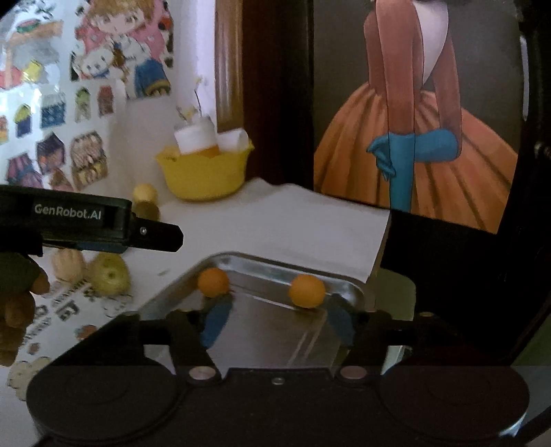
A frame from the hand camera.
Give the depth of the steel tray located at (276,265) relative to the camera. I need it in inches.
12.0 in.
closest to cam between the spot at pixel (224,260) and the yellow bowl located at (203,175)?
The spot at pixel (224,260).
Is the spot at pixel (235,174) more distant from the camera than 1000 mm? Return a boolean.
False
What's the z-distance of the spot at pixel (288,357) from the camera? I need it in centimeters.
20.5 cm.
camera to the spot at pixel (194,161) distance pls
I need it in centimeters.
43.7 cm.
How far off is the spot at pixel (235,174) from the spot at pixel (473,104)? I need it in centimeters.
63.8 cm.
